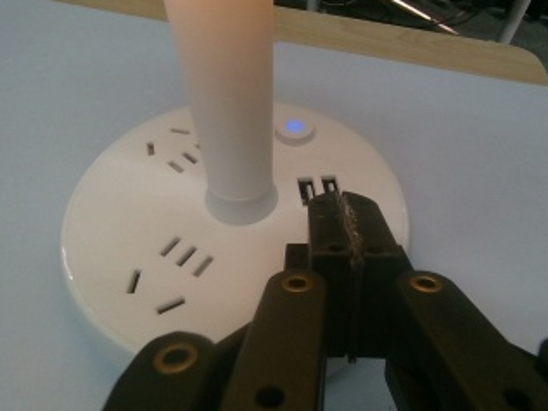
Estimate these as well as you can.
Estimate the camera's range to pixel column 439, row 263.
~6.0 inches
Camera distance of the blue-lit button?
~6.0 inches
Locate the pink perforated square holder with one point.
No pink perforated square holder in view, so I can't say.
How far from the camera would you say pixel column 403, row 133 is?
~7.9 inches
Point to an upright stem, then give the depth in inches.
column 227, row 94, 3.5 inches
